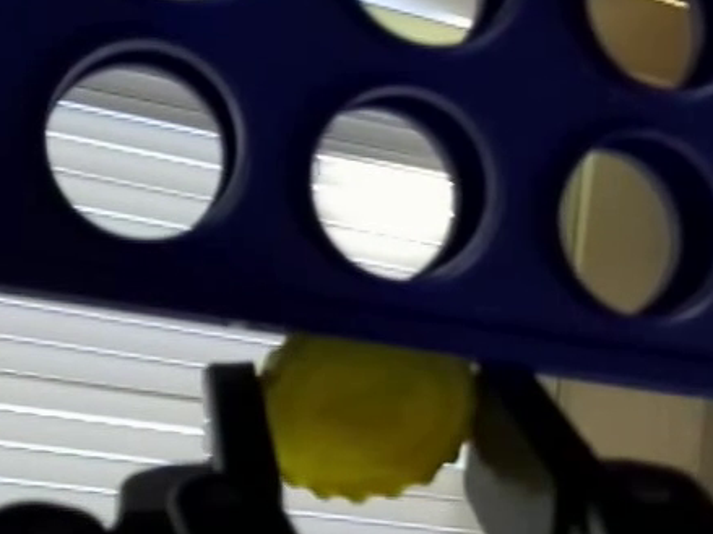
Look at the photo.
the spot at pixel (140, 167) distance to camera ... 720mm.
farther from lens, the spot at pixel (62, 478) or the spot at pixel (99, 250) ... The spot at pixel (62, 478).
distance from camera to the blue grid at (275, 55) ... 159mm.
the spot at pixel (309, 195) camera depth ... 159mm.
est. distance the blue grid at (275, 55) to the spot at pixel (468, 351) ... 47mm.
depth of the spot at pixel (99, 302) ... 152mm.
